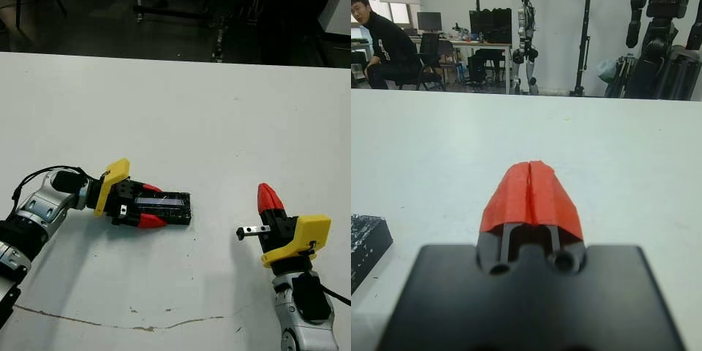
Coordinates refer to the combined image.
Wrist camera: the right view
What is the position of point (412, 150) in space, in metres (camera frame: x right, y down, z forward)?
(-0.152, -0.033, 0.324)

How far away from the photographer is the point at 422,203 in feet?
0.724

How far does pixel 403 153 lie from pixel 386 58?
213.7 cm

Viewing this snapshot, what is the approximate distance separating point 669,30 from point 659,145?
4.424ft

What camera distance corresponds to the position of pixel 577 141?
36.0cm

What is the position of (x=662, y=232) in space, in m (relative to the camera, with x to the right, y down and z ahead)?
(0.109, 0.046, 0.190)

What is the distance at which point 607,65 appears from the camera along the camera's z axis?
2.215 metres

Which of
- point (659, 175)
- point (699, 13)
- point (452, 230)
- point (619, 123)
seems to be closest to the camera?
point (452, 230)

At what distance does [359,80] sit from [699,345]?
3.237 meters

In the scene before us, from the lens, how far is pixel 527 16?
6.519ft

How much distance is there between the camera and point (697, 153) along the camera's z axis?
1.074 feet

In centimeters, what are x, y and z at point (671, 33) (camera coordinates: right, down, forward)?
(83.1, -81.2, 140.0)

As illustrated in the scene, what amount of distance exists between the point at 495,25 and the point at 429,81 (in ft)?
3.000

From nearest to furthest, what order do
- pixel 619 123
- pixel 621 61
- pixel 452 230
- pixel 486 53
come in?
pixel 452 230
pixel 619 123
pixel 621 61
pixel 486 53

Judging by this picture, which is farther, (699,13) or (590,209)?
(699,13)

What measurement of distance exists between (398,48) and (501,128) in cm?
203.5

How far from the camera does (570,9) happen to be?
2.155m

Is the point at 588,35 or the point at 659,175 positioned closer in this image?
the point at 659,175

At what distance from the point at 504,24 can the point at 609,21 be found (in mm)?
1009

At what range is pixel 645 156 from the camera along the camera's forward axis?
12.49 inches

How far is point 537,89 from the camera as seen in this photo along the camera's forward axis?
2.367 meters

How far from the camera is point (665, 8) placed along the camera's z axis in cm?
126.5

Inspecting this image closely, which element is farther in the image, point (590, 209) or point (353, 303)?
point (590, 209)
